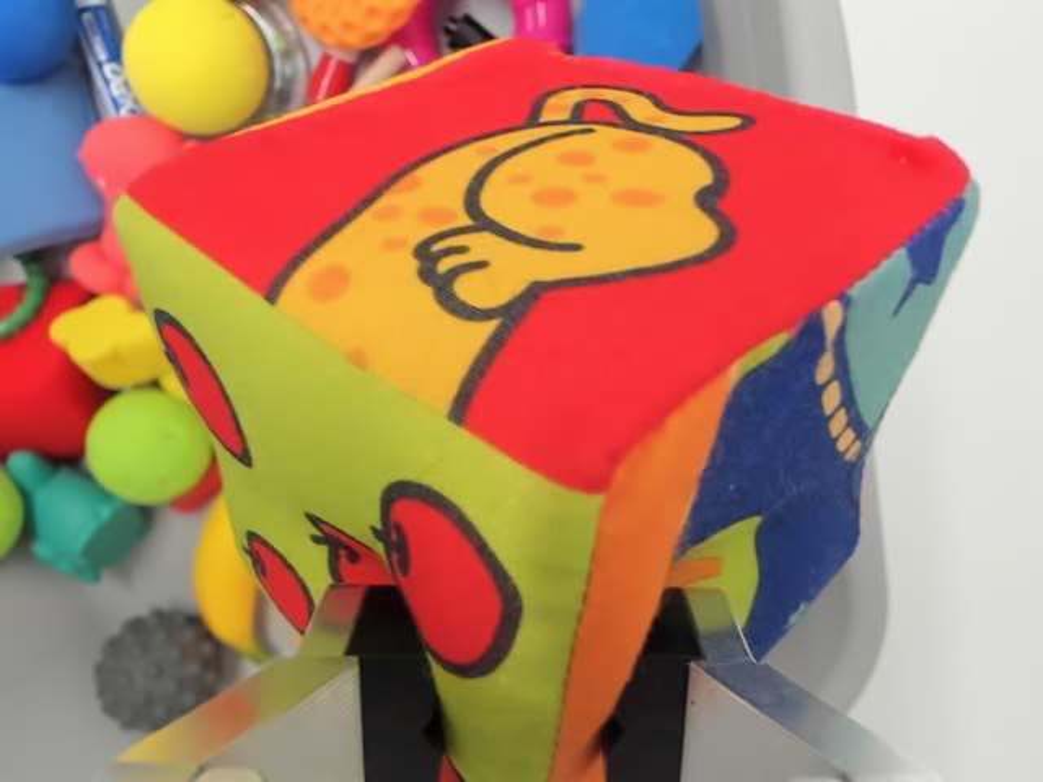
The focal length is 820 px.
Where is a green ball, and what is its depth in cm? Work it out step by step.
Position in the image: (150, 455)
Endpoints: (105, 404), (190, 490)
Size in the image = √((190 - 105)² + (490 - 404)²) = 121 px
Real size ≈ 6.0 cm
Depth = focal length · real size / size in the image = 820 · 6.0 / 121 = 40.7 cm
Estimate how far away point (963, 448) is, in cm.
43.1
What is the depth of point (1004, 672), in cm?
47.0
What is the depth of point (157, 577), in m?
0.499
